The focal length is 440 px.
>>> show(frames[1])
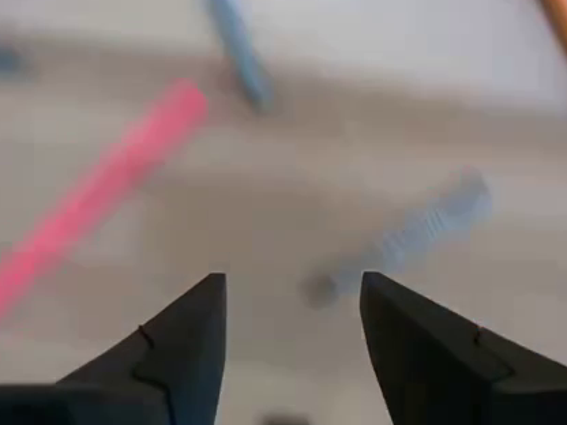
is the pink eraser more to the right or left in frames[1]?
Left.
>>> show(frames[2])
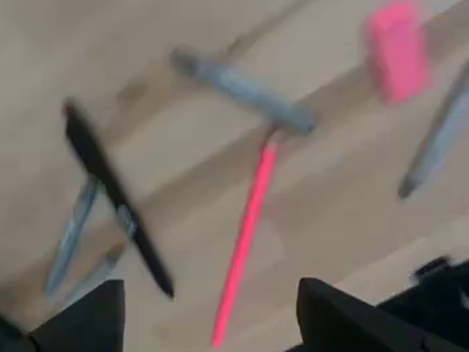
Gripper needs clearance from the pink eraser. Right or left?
Left.
